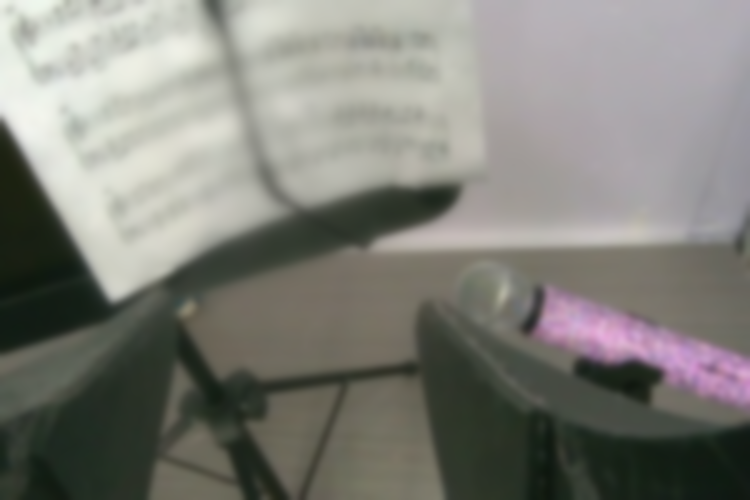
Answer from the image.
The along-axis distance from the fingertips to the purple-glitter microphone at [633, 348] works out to 121 mm.
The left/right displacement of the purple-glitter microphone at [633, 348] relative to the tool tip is 239 mm right.
